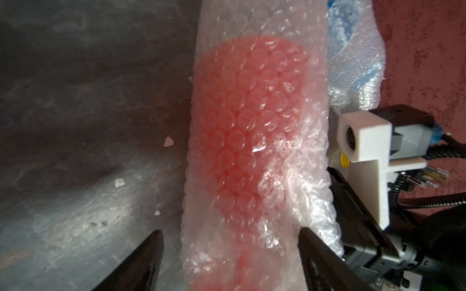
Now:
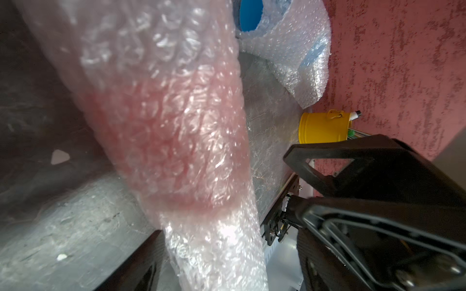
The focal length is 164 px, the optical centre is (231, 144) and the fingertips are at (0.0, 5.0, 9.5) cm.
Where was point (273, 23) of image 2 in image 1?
[331, 54]
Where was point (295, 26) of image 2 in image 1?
[351, 56]
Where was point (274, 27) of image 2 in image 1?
[332, 57]
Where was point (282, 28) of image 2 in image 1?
[339, 58]
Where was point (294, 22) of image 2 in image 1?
[350, 53]
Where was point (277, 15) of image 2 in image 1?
[335, 47]
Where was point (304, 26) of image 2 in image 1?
[359, 55]
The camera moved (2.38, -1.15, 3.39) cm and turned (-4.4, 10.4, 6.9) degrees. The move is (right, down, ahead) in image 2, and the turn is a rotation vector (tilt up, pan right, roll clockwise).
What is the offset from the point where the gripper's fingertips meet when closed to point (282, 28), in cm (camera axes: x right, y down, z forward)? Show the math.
In image 1: (339, 58)
Lens distortion: small, but non-square pixels can throw off triangulation
Depth by eye ≈ 14.9 cm
Right of the camera ≈ 4.7 cm
Down from the camera ≈ -9.9 cm
From the fingertips = (right, down, depth) - fingertips = (4.7, -9.9, 14.9) - (0.0, 5.0, 9.5) = (4.7, -14.9, 5.4) cm
Between the fingers? no
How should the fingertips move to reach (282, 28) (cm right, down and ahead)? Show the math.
In image 1: (339, 58)
Lens distortion: small, but non-square pixels can throw off triangulation
Depth by eye ≈ 15.0 cm
Right of the camera ≈ 4.7 cm
Down from the camera ≈ -10.0 cm
From the fingertips = (right, down, depth) - fingertips = (4.7, -10.0, 15.0) - (0.0, 5.0, 9.5) = (4.7, -15.0, 5.5) cm
Between the fingers? no
